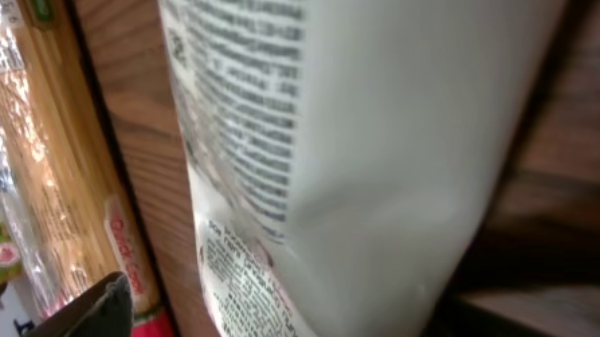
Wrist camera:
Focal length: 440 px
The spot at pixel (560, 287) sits 7.8 centimetres from the camera.
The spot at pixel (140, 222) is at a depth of 19.5 centimetres.
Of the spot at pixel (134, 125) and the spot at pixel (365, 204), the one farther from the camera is the spot at pixel (134, 125).
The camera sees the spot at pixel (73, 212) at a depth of 17.8 centimetres.
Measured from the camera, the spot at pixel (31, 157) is 16.7 centimetres away.
